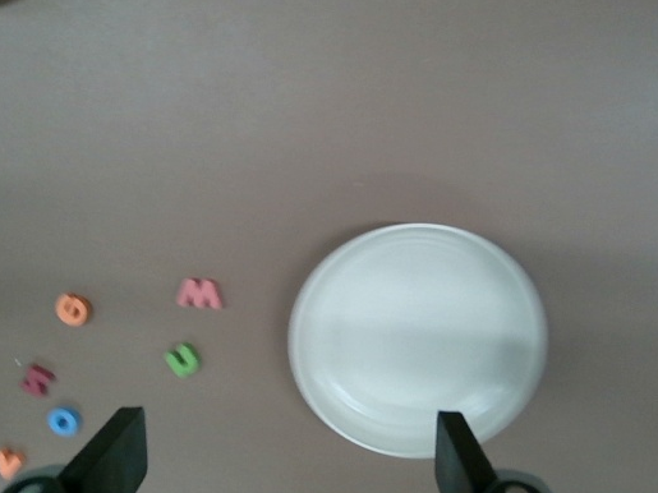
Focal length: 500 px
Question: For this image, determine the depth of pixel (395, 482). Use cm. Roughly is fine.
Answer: ~45 centimeters.

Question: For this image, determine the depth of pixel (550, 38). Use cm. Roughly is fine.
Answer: ~37 centimeters.

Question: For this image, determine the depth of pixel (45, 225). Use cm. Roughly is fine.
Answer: ~41 centimeters.

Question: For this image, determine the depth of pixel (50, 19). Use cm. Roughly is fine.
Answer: ~38 centimeters.

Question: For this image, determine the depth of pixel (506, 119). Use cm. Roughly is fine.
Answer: ~38 centimeters.

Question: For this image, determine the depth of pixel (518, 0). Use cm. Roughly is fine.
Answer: ~36 centimeters.

